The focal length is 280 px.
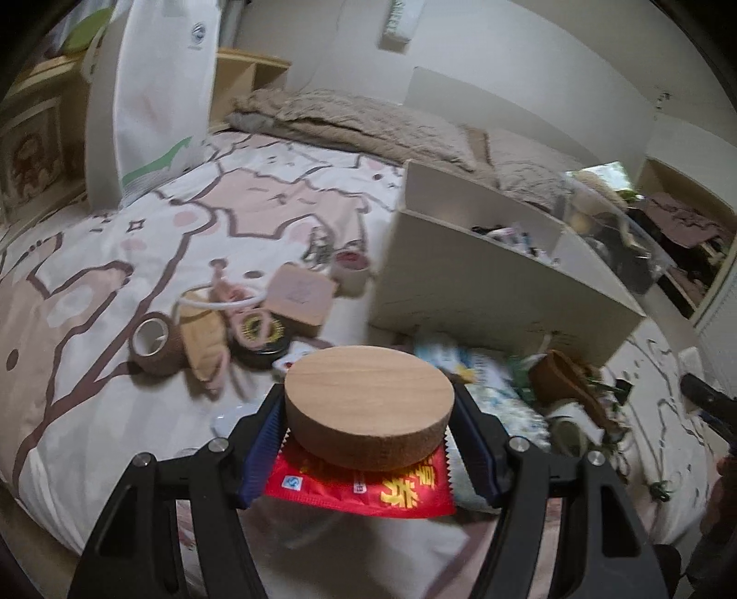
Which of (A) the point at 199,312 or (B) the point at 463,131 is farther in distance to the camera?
(B) the point at 463,131

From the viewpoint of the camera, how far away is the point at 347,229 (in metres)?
0.407

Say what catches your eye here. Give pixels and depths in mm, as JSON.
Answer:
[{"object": "patterned bedspread", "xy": [137, 238], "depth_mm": 260}]

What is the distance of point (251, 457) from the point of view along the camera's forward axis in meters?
0.070

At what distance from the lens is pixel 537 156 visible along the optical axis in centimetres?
82.8

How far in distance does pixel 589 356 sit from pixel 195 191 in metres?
0.613

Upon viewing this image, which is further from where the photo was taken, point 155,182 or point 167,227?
point 155,182

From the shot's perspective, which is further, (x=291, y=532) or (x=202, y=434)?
(x=202, y=434)

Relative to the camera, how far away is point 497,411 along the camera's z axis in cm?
17.8

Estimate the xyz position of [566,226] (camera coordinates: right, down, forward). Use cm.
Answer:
(34.9, -15.3, 38.1)

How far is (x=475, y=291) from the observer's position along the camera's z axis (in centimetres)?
22.6

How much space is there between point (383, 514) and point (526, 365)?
0.194 meters

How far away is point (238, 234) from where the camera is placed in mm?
329

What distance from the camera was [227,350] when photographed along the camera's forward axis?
0.193 metres

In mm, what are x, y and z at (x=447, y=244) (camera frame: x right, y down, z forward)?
(63, -54, 206)

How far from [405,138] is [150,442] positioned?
3.149ft

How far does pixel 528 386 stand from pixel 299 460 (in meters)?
0.198

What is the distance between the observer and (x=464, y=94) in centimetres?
91.6
